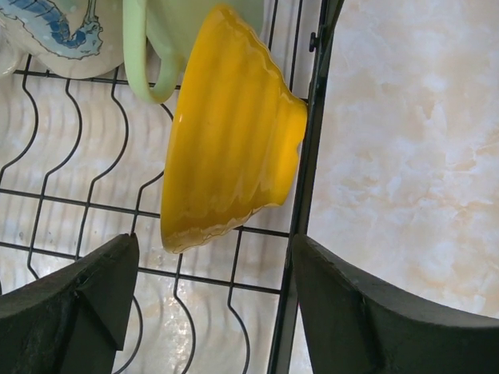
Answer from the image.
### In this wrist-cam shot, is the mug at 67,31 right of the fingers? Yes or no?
no

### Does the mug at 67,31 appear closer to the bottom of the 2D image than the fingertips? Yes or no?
no

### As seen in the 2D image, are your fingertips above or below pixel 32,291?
above

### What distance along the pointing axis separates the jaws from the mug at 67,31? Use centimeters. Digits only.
11.9

